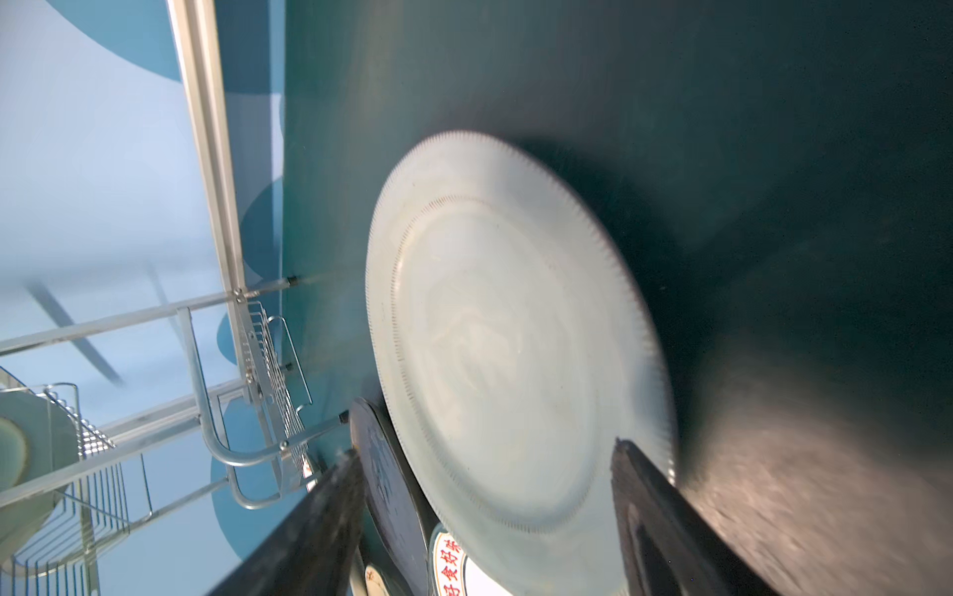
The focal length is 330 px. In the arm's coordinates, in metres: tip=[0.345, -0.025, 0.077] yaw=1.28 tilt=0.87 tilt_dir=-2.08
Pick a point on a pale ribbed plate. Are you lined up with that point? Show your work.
Pale ribbed plate: at (521, 365)
Where the gripper would land, going straight down: (582, 384)
Offset right in the image ≈ -0.034 m
Offset up in the image ≈ -0.009 m (measured in the arm's xy plane; from this camera angle, the point appears above the landing spot)
Image right, in the arm's axes = (cos(yaw), sin(yaw)) = (cos(1.28), sin(1.28)) = (0.287, 0.958)
Image up, in the arm's axes = (-sin(yaw), cos(yaw)) = (-0.958, 0.287)
Move = offset right × image right + offset up × image up = -0.034 × (0.287, 0.958) + (-0.009) × (-0.958, 0.287) = (-0.001, -0.035) m
New position = tip + move = (0.345, -0.025) + (-0.001, -0.035) = (0.344, -0.060) m
Length of the move = √((-0.001)² + (-0.035)²) = 0.035 m
Lined up (within 0.02 m)? 0.035 ≥ 0.02, so no
